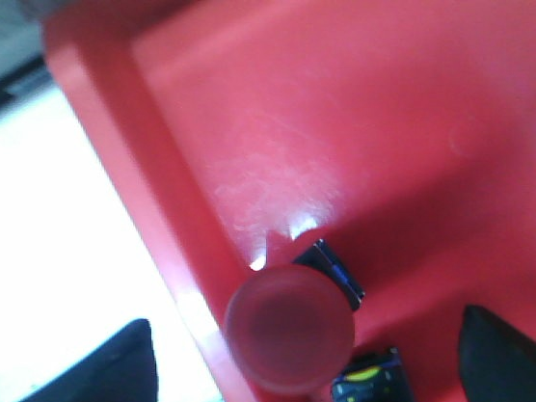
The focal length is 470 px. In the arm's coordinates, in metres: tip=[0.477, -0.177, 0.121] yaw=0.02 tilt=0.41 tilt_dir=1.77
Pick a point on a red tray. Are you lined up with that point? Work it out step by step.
Red tray: at (433, 135)
Going straight down, the gripper lands at: (319, 337)
Error right in the image ≈ 0.045 m
Error up in the image ≈ 0.070 m
Image right, in the arm's axes = (cos(yaw), sin(yaw)) = (cos(0.02), sin(0.02)) = (1.000, 0.020)
Image up, in the arm's axes = (-sin(yaw), cos(yaw)) = (-0.020, 1.000)
Move = error right × image right + error up × image up = 0.045 × (1.000, 0.020) + 0.070 × (-0.020, 1.000) = (0.044, 0.071) m
Target = tip + move = (0.477, -0.177) + (0.044, 0.071) = (0.521, -0.106) m
Length of the move = √(0.044² + 0.071²) = 0.084 m
Lined up (within 0.02 m)? 0.084 ≥ 0.02, so no
